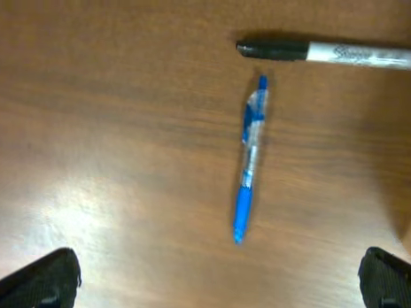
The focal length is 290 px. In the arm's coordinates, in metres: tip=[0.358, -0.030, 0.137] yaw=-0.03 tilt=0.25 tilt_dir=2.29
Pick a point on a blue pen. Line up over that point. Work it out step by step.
Blue pen: at (247, 177)
Spot straight below the gripper: (252, 153)
Offset right in the picture ≈ -0.002 m
Offset up in the picture ≈ -0.019 m
Picture right, in the arm's axes = (cos(yaw), sin(yaw)) = (cos(-0.03), sin(-0.03)) = (1.000, -0.030)
Picture up, in the arm's axes = (-sin(yaw), cos(yaw)) = (0.030, 1.000)
Move = offset right · picture right + offset up · picture up = -0.002 · (1.000, -0.030) + (-0.019) · (0.030, 1.000) = (-0.003, -0.019) m
New position = tip + move = (0.358, -0.030) + (-0.003, -0.019) = (0.355, -0.049) m
Length of the move = √((-0.003)² + (-0.019)²) = 0.019 m
Lined up to begin with (within 0.02 m)? 0.019 < 0.02, so yes
